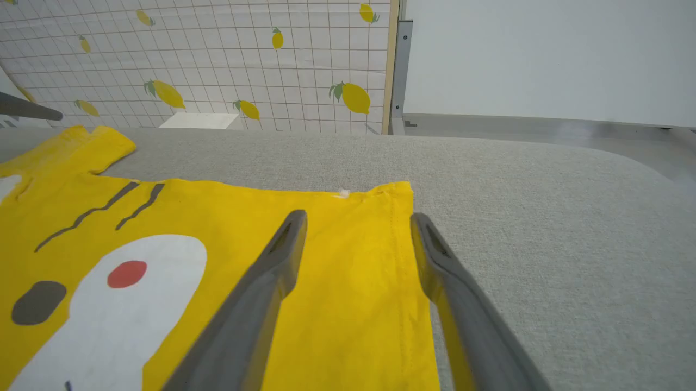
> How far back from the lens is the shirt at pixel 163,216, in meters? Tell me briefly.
The camera sees the shirt at pixel 163,216 at a depth of 0.207 m.
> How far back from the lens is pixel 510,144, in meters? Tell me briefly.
The camera sees pixel 510,144 at a depth of 0.320 m.
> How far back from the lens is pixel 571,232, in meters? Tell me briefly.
The camera sees pixel 571,232 at a depth of 0.204 m.
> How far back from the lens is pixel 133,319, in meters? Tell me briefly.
The camera sees pixel 133,319 at a depth of 0.149 m.
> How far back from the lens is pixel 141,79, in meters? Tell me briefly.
The camera sees pixel 141,79 at a depth of 0.813 m.
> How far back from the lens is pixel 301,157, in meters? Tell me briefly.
The camera sees pixel 301,157 at a depth of 0.282 m.
